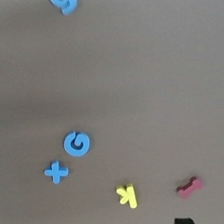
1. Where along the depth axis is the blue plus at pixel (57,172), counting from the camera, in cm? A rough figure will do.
The depth is 46 cm.
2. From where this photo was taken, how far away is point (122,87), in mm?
I'd say 429 mm.
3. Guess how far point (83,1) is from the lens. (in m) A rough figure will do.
Roughly 0.39 m from the viewpoint.
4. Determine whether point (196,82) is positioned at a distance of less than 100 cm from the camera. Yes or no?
Yes.
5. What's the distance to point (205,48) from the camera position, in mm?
That's 415 mm.
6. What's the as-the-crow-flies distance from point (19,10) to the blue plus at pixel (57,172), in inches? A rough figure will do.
About 8 in apart.
